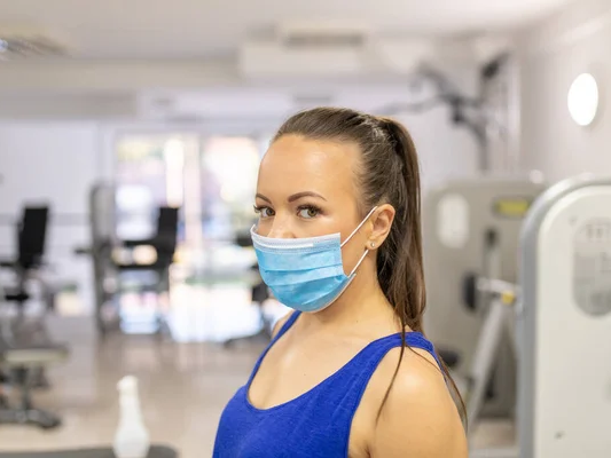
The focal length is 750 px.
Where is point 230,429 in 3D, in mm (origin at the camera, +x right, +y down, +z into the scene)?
(-105, 285, 1056)

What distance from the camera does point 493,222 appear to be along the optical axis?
4.02m

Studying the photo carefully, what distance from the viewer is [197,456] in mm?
3516

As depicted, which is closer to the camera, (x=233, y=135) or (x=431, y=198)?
(x=431, y=198)

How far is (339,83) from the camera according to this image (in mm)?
6472

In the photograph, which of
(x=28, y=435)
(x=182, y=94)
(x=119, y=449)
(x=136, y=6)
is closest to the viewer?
(x=119, y=449)

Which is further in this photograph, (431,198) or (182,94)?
(182,94)

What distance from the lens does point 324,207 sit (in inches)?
38.8

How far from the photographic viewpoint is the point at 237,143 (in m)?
9.45

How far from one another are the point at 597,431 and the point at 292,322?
4.22ft

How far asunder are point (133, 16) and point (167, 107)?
337cm

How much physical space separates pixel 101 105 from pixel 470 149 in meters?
4.17

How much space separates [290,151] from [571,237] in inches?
52.8

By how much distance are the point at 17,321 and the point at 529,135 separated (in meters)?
4.85

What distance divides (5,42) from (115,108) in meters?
2.61

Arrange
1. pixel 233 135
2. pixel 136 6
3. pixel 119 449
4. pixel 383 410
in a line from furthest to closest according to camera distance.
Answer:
pixel 233 135, pixel 136 6, pixel 119 449, pixel 383 410

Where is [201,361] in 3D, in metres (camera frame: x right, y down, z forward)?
(-0.79, 1.01, 5.67)

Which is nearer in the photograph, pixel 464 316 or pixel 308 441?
pixel 308 441

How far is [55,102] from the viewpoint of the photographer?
8.24 metres

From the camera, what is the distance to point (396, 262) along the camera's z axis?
109 centimetres

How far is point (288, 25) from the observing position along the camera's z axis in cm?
511

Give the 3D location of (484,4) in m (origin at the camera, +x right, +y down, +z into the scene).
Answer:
(1.12, -1.41, 4.66)

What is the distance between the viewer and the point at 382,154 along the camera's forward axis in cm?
105
